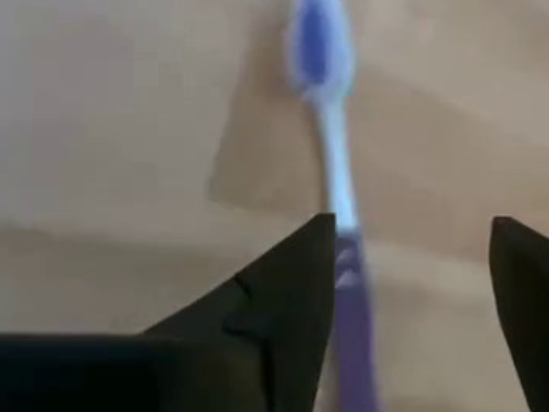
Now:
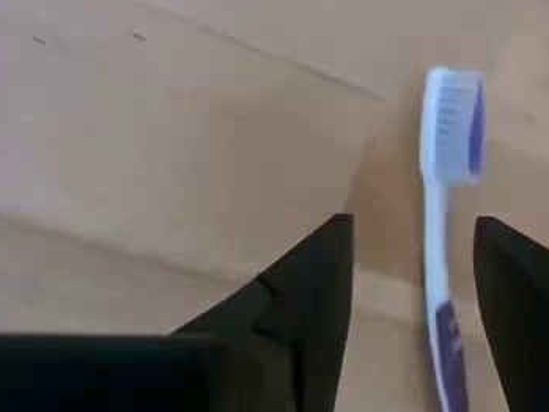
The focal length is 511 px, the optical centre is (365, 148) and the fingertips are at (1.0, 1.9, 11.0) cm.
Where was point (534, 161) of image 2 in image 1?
[404, 84]
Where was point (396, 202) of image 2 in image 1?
[280, 129]
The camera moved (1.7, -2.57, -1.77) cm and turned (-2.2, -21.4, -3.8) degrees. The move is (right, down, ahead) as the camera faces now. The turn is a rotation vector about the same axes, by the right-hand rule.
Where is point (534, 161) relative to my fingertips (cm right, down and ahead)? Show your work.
Same point in image 1: (404, 84)
Lens distortion: small
Without the rotation = (404, 84) rotated by (2.2, 21.4, 3.8) degrees = (618, 66)
Disparity in y = 66 - 161 = -95 px
Pixels from centre = 66 - 148 = -82 px
Depth = (focal length * move down - pixels from centre * move ahead) / disparity = (511 * (-2.57) - (-82) * (-1.77)) / (-95) = (-1313.27 - 145.14) / (-95) = -1458.41 / (-95) = 15.4 cm
Right of the camera = (x - centre x) * depth / focal length = (534 - 365) * 15.4 / 511 = 5.1 cm
Down from the camera = (y - centre y) * depth / focal length = (161 - 148) * 15.4 / 511 = 0.4 cm
From the fingertips = (right, down, depth) - fingertips = (5.1, 0.4, 15.4) - (1.0, 1.9, 11.0) = (4.1, -1.5, 4.4) cm
Between the fingers? no
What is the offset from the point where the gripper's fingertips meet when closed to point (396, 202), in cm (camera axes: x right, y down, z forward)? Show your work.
Same point in image 1: (280, 129)
Lens distortion: small
Without the rotation = (280, 129) rotated by (2.2, 21.4, 3.8) degrees = (475, 110)
Disparity in y = 110 - 202 = -92 px
Pixels from centre = 110 - 148 = -38 px
Depth = (focal length * move down - pixels from centre * move ahead) / disparity = (511 * (-2.57) - (-38) * (-1.77)) / (-92) = (-1313.27 - 67.26) / (-92) = -1380.53 / (-92) = 15.0 cm
Right of the camera = (x - centre x) * depth / focal length = (396 - 365) * 15.0 / 511 = 0.9 cm
Down from the camera = (y - centre y) * depth / focal length = (202 - 148) * 15.0 / 511 = 1.6 cm
From the fingertips = (right, down, depth) - fingertips = (0.9, 1.6, 15.0) - (1.0, 1.9, 11.0) = (-0.1, -0.3, 4.0) cm
Between the fingers? no
